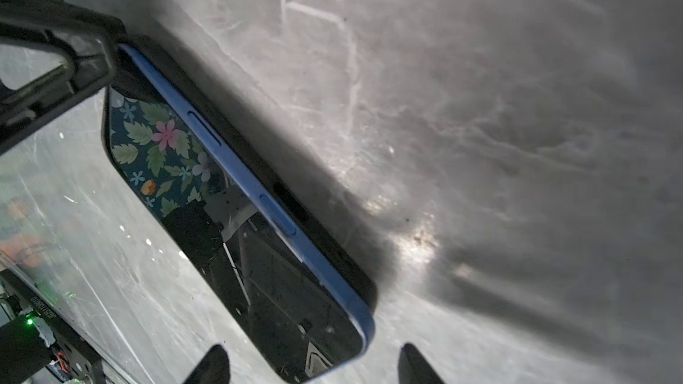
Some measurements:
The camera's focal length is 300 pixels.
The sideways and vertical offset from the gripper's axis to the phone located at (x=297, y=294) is 3 millimeters left and 5 millimeters up.
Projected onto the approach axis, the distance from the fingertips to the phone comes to 22 millimeters.
